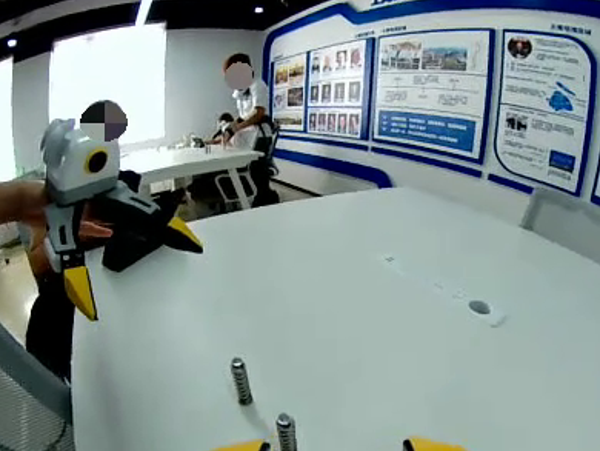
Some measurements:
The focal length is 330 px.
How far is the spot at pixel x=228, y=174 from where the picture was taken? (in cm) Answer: 251 centimetres
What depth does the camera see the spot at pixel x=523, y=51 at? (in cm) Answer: 156 centimetres
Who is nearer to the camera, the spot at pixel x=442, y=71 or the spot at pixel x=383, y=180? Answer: the spot at pixel x=442, y=71
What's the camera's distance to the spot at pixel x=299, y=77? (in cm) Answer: 387 centimetres
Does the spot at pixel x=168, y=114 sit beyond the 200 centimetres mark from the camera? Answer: yes
